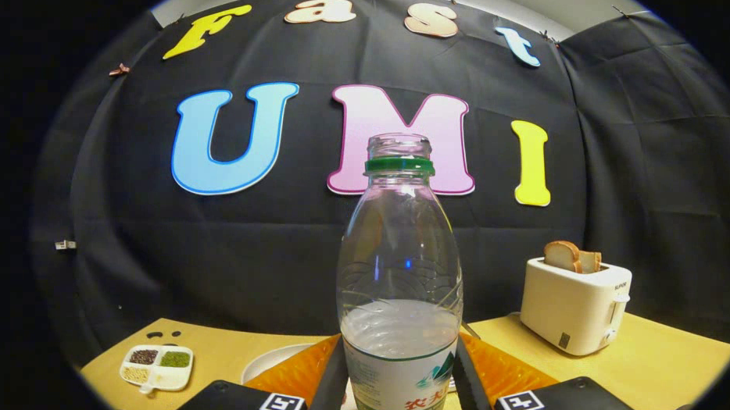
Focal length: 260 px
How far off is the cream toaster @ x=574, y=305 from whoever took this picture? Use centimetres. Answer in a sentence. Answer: In this image, the depth of the cream toaster @ x=574, y=305 is roughly 26.1 centimetres.
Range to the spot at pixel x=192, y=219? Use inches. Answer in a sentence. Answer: In this image, the depth of the spot at pixel x=192, y=219 is roughly 18.1 inches.
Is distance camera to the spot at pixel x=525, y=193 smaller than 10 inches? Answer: nope
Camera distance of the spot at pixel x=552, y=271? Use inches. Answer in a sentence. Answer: In this image, the depth of the spot at pixel x=552, y=271 is roughly 12.8 inches.
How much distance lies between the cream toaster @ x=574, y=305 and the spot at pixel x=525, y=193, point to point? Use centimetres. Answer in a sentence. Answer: The distance separating the cream toaster @ x=574, y=305 and the spot at pixel x=525, y=193 is roughly 41.8 centimetres.
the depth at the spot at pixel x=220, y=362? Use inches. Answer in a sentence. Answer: The spot at pixel x=220, y=362 is at a depth of 11.9 inches.
